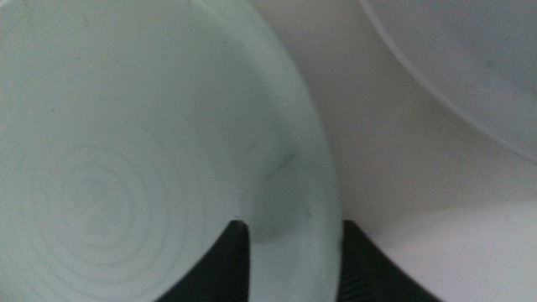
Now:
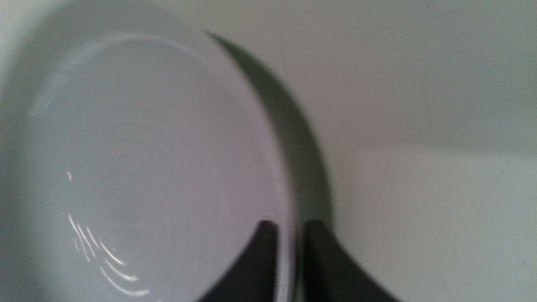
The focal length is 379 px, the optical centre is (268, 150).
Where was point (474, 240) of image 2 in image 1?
out of view
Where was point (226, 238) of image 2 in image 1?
out of view
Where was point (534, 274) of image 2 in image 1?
out of view
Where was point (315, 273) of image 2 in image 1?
on the gripper
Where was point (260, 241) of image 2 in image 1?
on the gripper
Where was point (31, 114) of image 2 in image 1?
out of view
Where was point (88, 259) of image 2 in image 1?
out of view
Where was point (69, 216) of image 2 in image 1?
out of view
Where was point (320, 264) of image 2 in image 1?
on the gripper
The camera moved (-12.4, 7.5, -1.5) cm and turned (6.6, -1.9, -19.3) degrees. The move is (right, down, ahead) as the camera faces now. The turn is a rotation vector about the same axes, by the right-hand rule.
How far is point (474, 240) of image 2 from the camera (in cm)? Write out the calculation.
In image 1: out of view, so can't triangulate
Depth by eye ≈ 15.3 cm
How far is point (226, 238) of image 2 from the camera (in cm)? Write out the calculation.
In image 1: out of view, so can't triangulate
Depth by eye ≈ 18.7 cm
